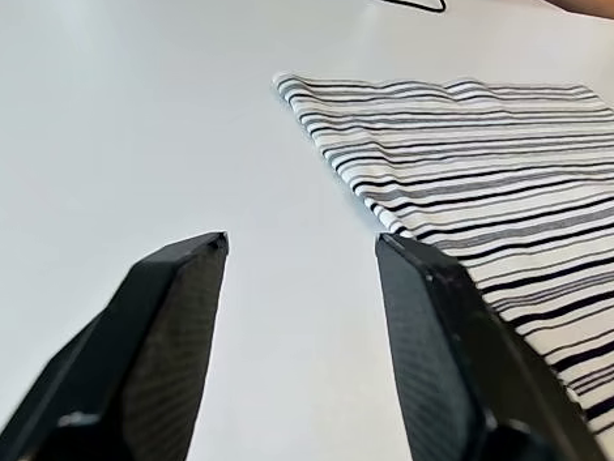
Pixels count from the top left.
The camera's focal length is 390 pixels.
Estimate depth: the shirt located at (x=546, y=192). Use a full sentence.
Along the camera's viewing axis, the shirt located at (x=546, y=192) is 26.1 cm out.
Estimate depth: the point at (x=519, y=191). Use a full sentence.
Along the camera's viewing axis, the point at (x=519, y=191) is 25.6 cm out.
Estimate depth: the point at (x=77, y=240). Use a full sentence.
Along the camera's viewing axis, the point at (x=77, y=240) is 16.8 cm out.
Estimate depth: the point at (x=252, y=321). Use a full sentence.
Along the camera's viewing axis, the point at (x=252, y=321) is 15.8 cm out.
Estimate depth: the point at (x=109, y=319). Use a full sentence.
Along the camera's viewing axis, the point at (x=109, y=319) is 6.3 cm out.
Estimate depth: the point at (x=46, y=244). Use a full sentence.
Along the camera's viewing axis, the point at (x=46, y=244) is 16.4 cm out.
